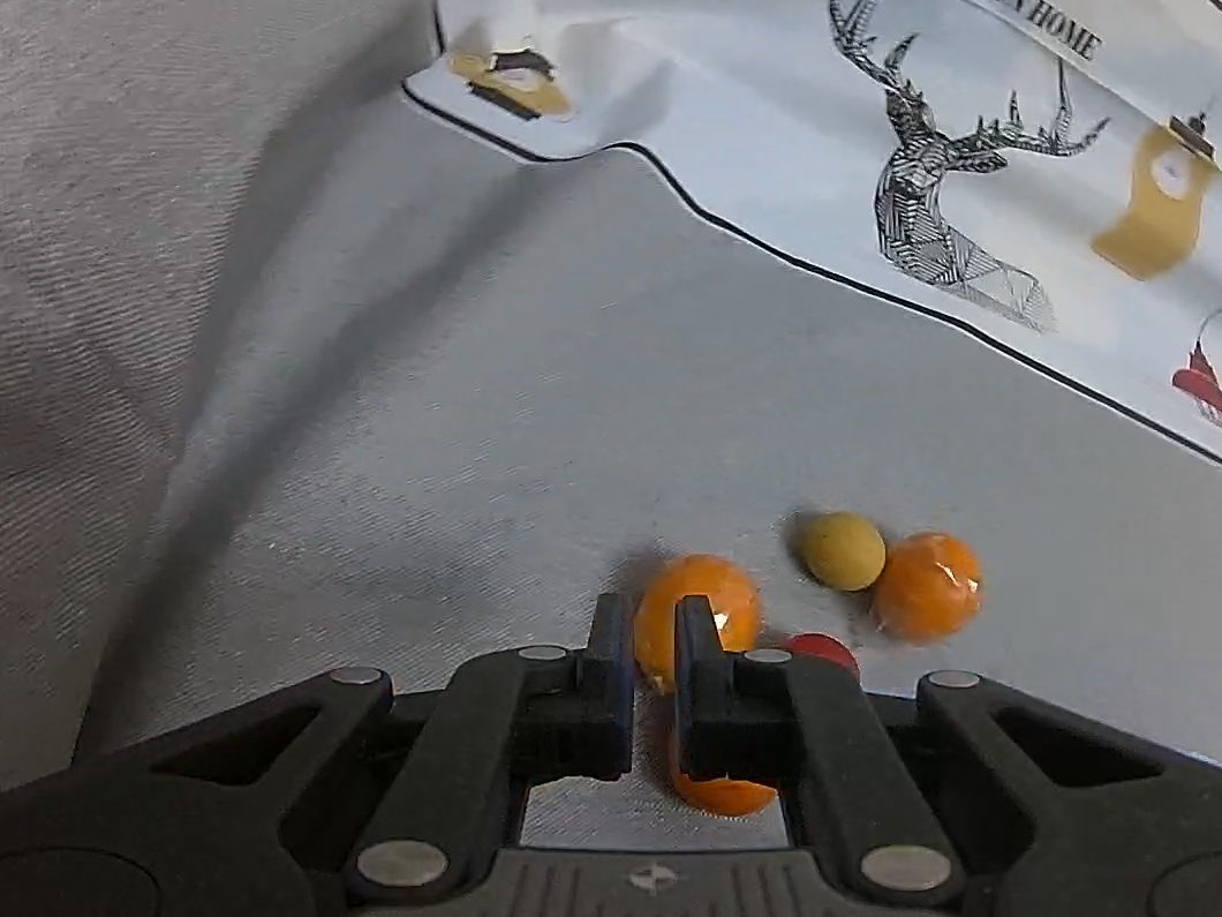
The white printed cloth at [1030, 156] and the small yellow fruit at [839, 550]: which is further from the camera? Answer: The white printed cloth
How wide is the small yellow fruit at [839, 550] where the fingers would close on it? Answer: 3.2 cm
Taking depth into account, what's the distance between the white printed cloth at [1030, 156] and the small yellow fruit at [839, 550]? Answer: 29.8 cm
